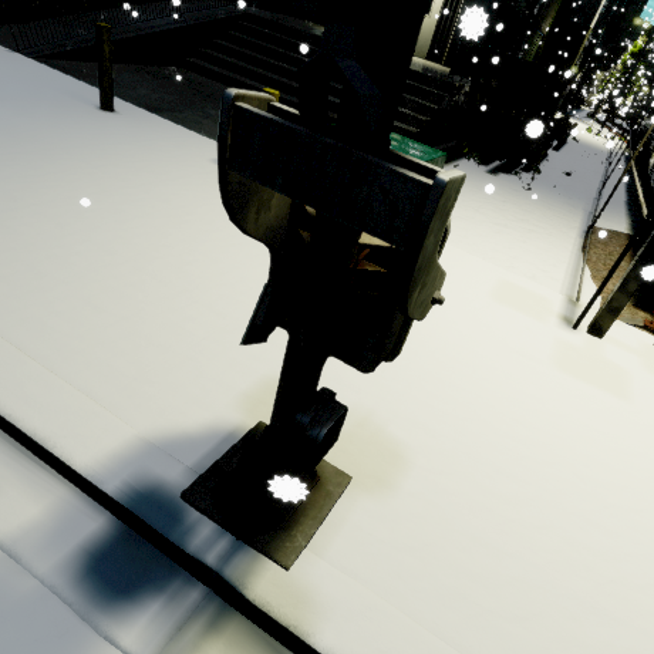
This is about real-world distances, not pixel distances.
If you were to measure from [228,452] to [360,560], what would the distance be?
949 millimetres

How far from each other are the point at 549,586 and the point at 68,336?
11.2 feet

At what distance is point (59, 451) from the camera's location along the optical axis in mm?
2481

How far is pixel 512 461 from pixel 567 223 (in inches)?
319

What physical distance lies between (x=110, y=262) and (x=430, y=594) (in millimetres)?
3603

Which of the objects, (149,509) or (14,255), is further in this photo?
(14,255)

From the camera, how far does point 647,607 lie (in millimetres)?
2445

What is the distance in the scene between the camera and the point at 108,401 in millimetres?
2845

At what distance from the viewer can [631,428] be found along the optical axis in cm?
383

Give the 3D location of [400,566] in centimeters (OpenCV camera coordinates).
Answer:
(39, 128, 235)

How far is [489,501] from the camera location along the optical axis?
9.32 feet

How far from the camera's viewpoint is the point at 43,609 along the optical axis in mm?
2112

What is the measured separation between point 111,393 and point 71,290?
1.21 m

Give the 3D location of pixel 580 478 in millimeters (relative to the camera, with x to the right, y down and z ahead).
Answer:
(1869, 1119, 3205)

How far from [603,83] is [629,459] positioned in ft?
232

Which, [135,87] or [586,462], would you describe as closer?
[586,462]

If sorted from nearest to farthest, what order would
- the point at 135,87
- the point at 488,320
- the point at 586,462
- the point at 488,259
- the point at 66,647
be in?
1. the point at 66,647
2. the point at 586,462
3. the point at 488,320
4. the point at 488,259
5. the point at 135,87

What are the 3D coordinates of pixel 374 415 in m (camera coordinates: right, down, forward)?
(0.35, 0.65, 3.23)

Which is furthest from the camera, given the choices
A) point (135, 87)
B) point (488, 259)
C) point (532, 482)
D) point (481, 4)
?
point (481, 4)

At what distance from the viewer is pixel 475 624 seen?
2.18 metres

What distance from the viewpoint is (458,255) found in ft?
20.4

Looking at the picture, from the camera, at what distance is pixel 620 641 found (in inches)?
89.0

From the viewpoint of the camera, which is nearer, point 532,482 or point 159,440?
point 159,440
